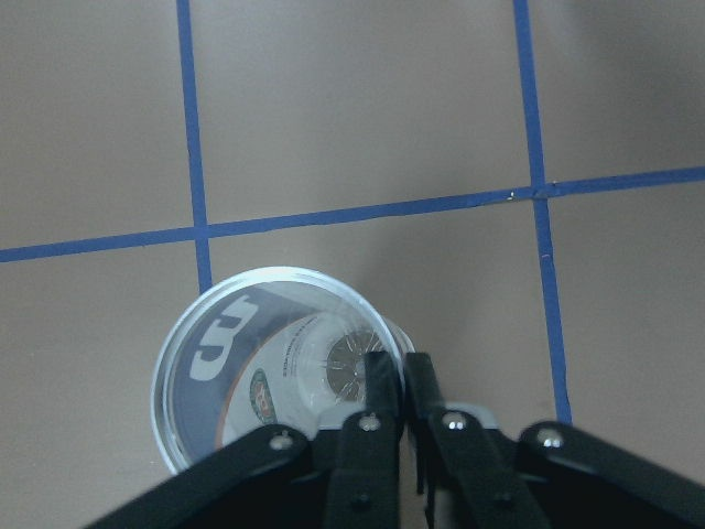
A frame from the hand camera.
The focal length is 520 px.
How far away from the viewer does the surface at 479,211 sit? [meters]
0.362

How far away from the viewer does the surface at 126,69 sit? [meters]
0.386

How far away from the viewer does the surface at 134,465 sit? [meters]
0.371

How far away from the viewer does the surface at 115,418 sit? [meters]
0.373

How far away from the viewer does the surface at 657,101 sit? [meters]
0.357

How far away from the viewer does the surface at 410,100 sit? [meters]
0.369

